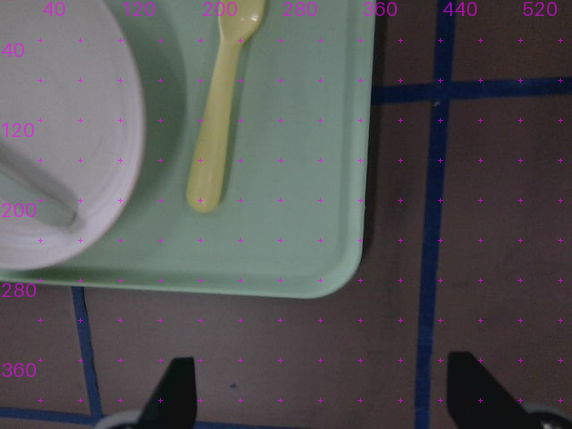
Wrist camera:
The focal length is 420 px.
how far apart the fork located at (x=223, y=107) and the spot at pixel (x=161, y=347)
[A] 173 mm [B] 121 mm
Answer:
A
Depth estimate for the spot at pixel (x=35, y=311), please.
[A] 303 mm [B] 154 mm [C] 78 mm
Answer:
A
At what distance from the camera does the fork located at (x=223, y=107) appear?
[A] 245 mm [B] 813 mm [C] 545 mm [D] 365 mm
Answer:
A
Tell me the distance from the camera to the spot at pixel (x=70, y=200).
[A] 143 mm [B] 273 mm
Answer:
B
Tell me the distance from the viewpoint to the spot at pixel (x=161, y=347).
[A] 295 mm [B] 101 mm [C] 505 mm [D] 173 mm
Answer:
A
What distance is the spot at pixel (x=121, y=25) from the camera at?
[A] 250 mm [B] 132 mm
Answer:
A
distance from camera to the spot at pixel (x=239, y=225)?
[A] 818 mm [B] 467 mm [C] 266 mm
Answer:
C
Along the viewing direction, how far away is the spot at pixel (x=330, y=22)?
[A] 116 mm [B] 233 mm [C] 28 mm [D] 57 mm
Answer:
B
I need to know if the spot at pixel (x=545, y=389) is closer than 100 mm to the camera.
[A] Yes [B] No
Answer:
B
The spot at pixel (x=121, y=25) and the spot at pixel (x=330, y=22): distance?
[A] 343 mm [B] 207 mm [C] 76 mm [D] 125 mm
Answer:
D
